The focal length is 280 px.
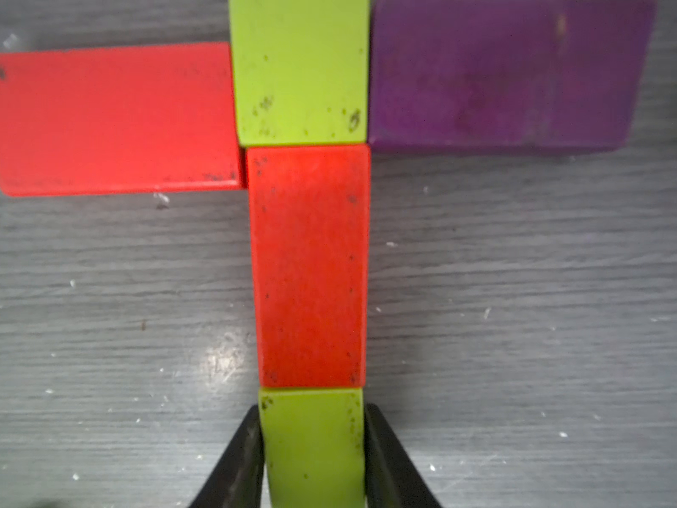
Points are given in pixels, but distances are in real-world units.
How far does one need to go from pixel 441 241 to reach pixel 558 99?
38 millimetres

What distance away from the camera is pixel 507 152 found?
0.235ft

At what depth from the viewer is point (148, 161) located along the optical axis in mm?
63

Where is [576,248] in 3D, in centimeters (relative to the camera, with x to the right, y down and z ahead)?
(6.7, -0.1, 8.6)

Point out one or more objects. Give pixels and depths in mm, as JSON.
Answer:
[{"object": "lime block", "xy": [310, 421], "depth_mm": 74}, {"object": "counter", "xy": [101, 307], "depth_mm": 84}, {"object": "red stem block", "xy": [308, 264], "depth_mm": 66}]

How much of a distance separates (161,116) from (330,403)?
77mm

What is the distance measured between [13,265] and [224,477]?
89mm

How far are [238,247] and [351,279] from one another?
0.037 meters

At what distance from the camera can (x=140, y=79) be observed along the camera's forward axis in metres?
0.061

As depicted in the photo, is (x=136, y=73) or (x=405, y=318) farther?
(x=405, y=318)

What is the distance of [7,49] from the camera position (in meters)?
0.070

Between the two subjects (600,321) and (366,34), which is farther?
(600,321)

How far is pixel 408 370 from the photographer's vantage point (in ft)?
0.300

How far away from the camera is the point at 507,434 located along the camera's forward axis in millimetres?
97

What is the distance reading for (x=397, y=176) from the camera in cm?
8.0

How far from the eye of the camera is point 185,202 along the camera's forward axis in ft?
0.260

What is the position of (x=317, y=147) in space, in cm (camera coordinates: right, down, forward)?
(-0.5, -2.2, 6.2)
